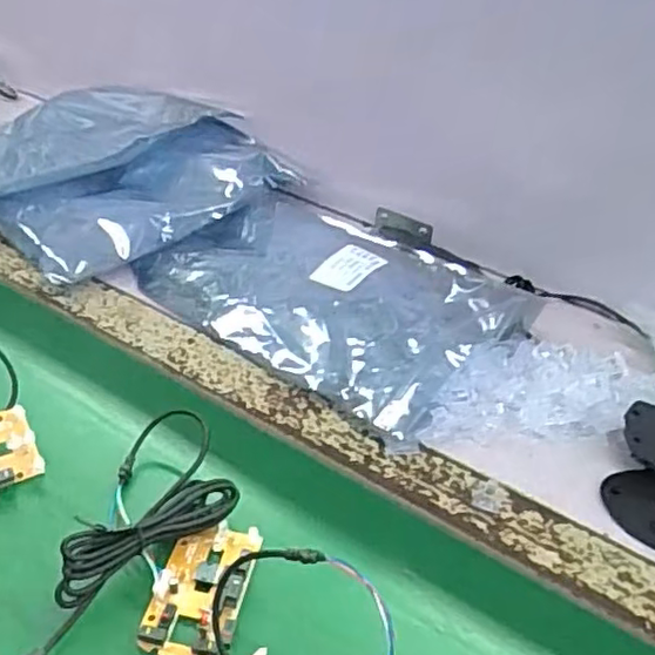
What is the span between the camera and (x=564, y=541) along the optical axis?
425 mm

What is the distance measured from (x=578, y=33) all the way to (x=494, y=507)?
40.0 cm

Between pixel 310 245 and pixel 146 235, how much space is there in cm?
14.3

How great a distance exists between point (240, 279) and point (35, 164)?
0.230 m

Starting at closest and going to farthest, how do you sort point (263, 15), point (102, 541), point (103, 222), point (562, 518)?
point (102, 541) < point (562, 518) < point (103, 222) < point (263, 15)

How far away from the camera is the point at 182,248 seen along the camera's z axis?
2.119 feet

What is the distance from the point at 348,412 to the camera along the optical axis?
49.1cm

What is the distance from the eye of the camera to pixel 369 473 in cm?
45.6

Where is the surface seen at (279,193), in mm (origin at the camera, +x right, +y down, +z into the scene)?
(-48, -132, 734)

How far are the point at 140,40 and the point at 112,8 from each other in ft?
0.154

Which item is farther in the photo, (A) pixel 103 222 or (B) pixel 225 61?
(B) pixel 225 61

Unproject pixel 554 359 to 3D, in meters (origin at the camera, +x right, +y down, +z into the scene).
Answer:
(0.165, 0.024, 0.549)

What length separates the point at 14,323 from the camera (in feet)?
1.841

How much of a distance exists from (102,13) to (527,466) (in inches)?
30.03

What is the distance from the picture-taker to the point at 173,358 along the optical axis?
1.730 ft

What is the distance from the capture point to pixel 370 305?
1.797 ft

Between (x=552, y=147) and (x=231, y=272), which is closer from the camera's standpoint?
(x=231, y=272)

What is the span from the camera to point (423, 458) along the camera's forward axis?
466 millimetres

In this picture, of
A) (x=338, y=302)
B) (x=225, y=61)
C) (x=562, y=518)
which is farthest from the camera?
(x=225, y=61)

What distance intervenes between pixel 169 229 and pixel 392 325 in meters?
0.230

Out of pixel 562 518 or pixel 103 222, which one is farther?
pixel 103 222

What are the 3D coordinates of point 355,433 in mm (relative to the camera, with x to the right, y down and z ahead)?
(18, 70, 480)

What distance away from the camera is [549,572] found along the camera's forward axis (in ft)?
1.336
